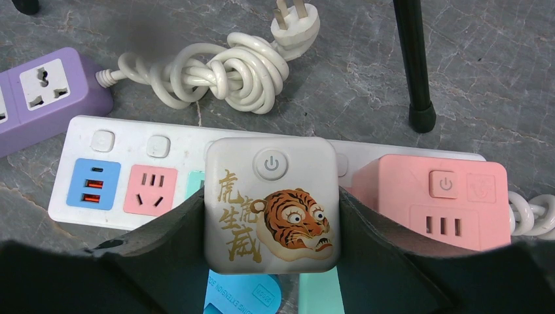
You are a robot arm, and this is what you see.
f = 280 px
Q1. What's the range from the camera to the tiger cube plug at pixel x=271, y=163 (centimetres)?
A1. 11.6

Q2. How far does the camera sit from the unheld white power strip at pixel x=79, y=134 (centimetres)?
A2. 20.4

Q3. Estimate depth: the surface at x=38, y=36. (in centimetres)
A3. 25.7

Q4. Compute the depth of the surface at x=159, y=126 in camera coordinates. (in centimetres)
A4. 20.2

Q5. If I'm looking through this camera, how far away is the surface at x=24, y=193 (centimetres)?
A5. 23.0

Q6. How distant is the unheld white power strip at pixel x=79, y=134 from the tiger cube plug at pixel x=271, y=163 (centimetres)?
A6. 16.8

Q7. How far back from the lens is the surface at x=516, y=214 (centimetres)?
A7. 18.6

